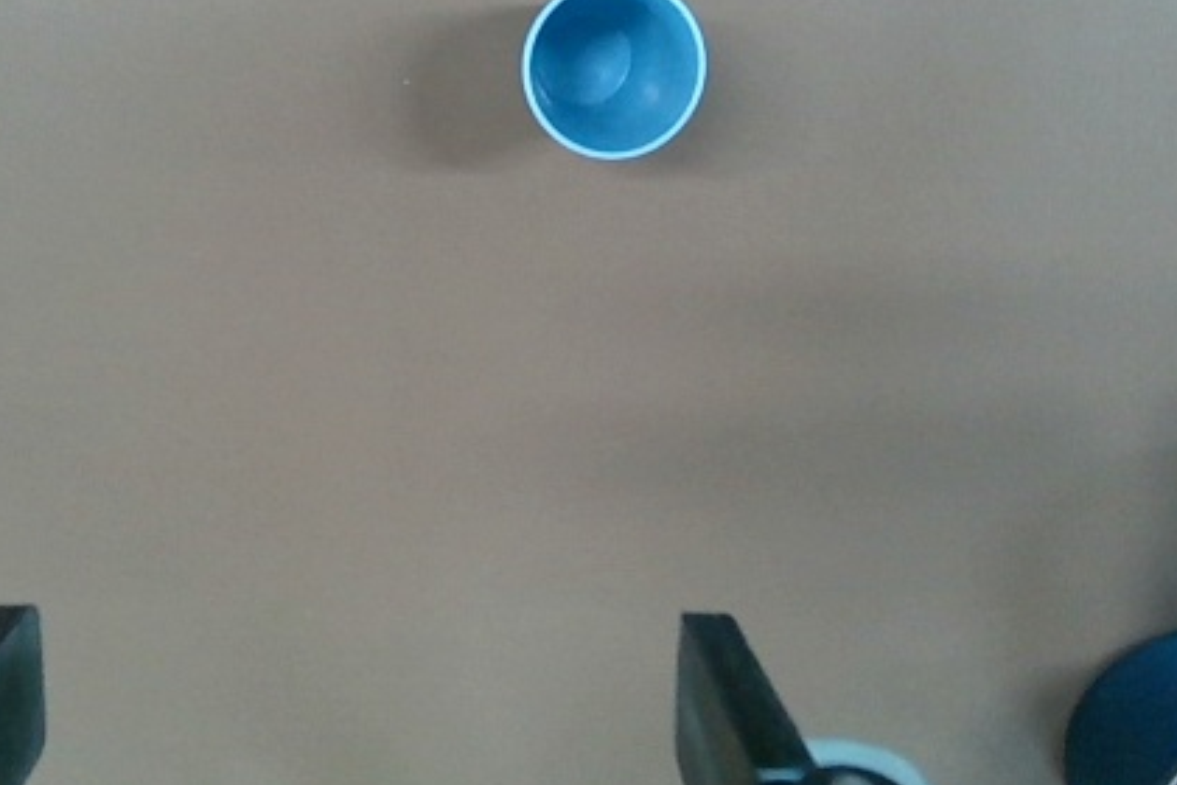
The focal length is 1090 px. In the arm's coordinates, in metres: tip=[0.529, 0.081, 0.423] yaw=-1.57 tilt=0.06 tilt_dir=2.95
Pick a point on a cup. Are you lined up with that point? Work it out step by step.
Cup: at (612, 57)
Going straight down, the gripper lands at: (423, 215)
Error right in the picture ≈ 0.099 m
Error up in the picture ≈ 0.082 m
Picture right, in the arm's axes = (cos(yaw), sin(yaw)) = (cos(-1.57), sin(-1.57)) = (0.001, -1.000)
Picture up, in the arm's axes = (-sin(yaw), cos(yaw)) = (1.000, 0.001)
Move = error right × picture right + error up × picture up = 0.099 × (0.001, -1.000) + 0.082 × (1.000, 0.001) = (0.082, -0.099) m
New position = tip + move = (0.529, 0.081) + (0.082, -0.099) = (0.611, -0.018) m
Distance to move = √(0.082² + (-0.099)²) = 0.129 m
Lined up (within 0.02 m)? 0.129 ≥ 0.02, so no
